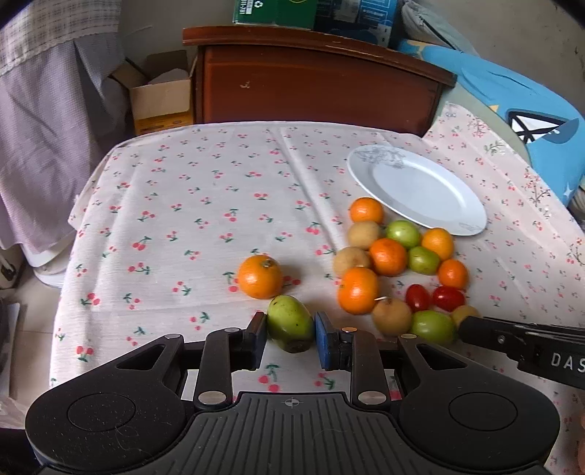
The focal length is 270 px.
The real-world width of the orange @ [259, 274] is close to 3 cm.
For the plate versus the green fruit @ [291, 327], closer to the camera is the green fruit.
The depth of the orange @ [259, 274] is 18 cm.
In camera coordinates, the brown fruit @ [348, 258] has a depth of 20 cm.
